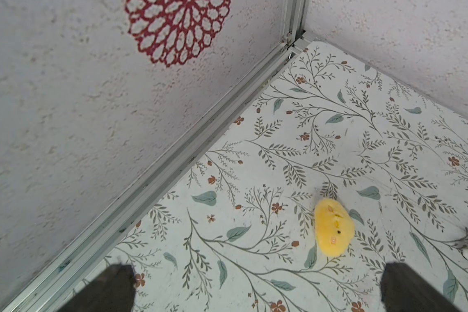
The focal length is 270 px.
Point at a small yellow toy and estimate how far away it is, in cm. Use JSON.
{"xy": [334, 228], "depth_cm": 32.7}
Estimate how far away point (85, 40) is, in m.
0.26
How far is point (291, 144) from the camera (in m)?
0.41
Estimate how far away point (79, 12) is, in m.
0.24
